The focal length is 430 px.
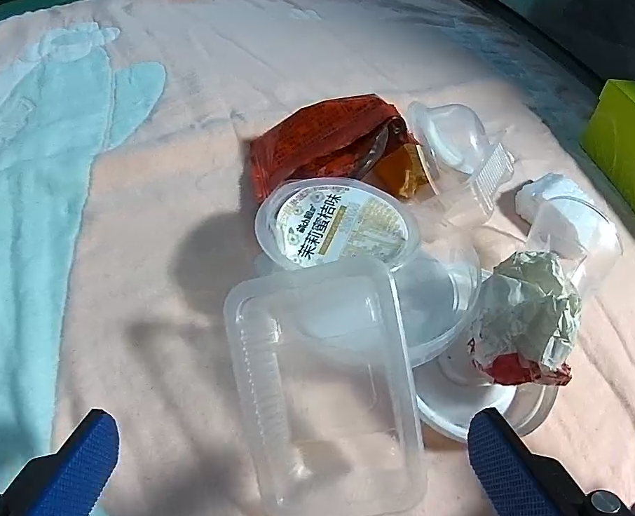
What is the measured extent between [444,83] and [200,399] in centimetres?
36.8

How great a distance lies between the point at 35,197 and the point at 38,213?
15 mm

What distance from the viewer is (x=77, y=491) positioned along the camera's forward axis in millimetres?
76

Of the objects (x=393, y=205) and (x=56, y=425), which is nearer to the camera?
(x=56, y=425)

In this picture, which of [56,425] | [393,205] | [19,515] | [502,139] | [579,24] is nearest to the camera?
[19,515]

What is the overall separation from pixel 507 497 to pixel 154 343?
154mm

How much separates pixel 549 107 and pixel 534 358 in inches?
15.85

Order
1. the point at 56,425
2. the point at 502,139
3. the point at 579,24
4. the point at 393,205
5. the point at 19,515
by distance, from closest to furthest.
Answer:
the point at 19,515 < the point at 56,425 < the point at 393,205 < the point at 502,139 < the point at 579,24

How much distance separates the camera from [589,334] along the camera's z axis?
9.21 inches

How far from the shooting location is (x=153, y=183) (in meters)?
0.238

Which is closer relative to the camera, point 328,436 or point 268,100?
point 328,436

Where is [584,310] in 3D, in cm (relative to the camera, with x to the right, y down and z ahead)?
(17.7, 3.1, 24.5)

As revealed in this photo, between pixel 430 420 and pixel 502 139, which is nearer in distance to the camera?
pixel 430 420

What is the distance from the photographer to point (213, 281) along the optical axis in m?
0.206

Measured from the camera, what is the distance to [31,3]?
38.4 centimetres

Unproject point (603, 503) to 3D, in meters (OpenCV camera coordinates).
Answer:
(0.059, 0.047, 0.062)

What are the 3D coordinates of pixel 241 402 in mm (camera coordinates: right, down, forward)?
(-29, 56, 159)

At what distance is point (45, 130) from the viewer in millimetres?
253

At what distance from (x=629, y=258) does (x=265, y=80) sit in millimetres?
334

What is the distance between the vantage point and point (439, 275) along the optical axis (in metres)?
0.203

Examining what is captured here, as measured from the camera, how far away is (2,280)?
0.590 ft

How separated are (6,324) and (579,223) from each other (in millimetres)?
348

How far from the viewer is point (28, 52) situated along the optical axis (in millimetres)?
318
